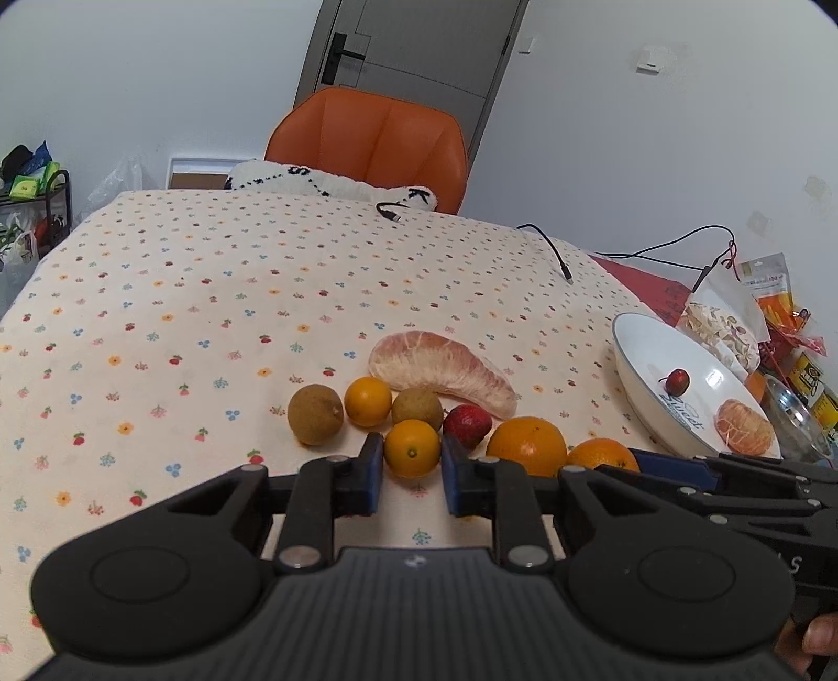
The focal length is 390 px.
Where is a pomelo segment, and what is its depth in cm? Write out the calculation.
Location: (445, 370)
Edges: (372, 350), (513, 389)
Span in pixels = √((513 − 372)² + (389 − 350)²) = 146 px
Real span ≈ 8.5 cm
Distance = focal length × real span / span in pixels = 390 × 8.5 / 146 = 22.7 cm
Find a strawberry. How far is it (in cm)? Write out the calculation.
Location: (467, 423)
Edges: (449, 412), (485, 436)
Span in pixels = √((485 − 449)² + (436 − 412)²) = 43 px
Real span ≈ 2.1 cm
Distance = focal length × real span / span in pixels = 390 × 2.1 / 43 = 19.0 cm
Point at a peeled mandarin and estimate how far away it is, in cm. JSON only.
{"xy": [745, 434], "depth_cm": 23.9}
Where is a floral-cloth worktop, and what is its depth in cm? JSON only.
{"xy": [210, 294], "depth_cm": 23.7}
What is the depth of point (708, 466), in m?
0.147
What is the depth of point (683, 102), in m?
0.740
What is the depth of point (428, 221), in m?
0.490
